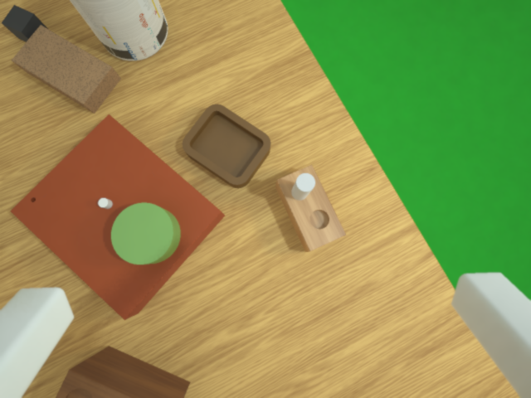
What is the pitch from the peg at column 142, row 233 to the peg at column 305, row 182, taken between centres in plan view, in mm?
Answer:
139 mm
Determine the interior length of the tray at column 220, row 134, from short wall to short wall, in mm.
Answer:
62 mm
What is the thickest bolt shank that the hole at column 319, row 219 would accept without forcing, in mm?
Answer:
18 mm
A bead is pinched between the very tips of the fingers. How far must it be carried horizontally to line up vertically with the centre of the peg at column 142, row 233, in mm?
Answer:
103 mm
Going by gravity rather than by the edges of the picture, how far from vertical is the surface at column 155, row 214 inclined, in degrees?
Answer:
90°
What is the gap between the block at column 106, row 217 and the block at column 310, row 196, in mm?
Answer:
58 mm
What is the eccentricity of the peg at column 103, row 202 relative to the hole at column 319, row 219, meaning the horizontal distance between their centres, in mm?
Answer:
194 mm
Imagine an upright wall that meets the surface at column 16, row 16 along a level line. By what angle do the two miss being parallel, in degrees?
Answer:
90°
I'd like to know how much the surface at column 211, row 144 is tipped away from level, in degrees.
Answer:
0°
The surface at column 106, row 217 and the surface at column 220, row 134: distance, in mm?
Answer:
134 mm
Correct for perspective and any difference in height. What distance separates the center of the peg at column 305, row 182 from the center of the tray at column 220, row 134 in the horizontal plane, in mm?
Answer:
87 mm
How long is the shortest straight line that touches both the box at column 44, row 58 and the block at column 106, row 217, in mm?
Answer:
32 mm
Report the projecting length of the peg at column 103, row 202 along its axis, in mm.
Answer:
8 mm
